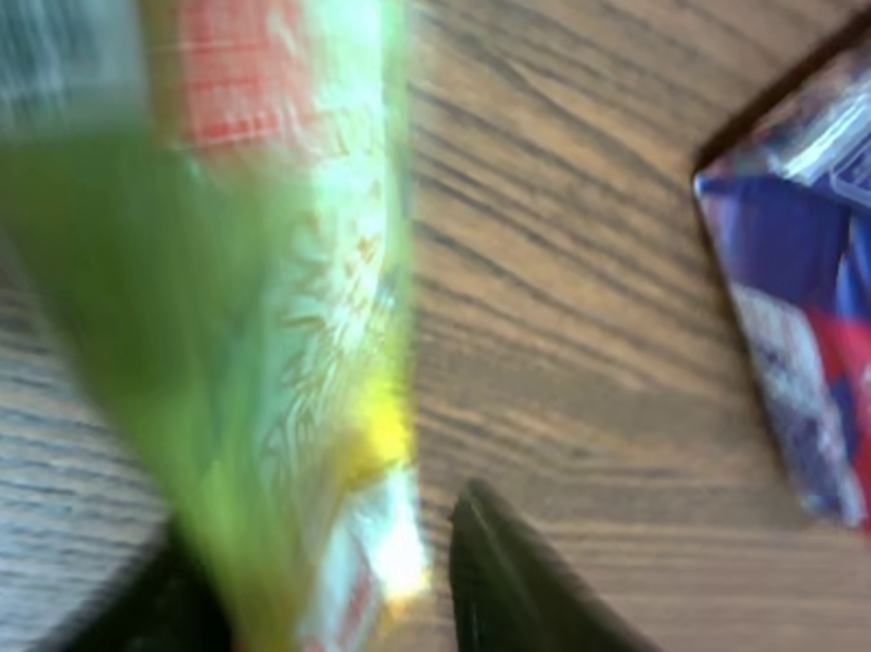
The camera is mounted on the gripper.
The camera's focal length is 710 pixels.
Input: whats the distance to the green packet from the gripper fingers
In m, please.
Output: About 0.070 m
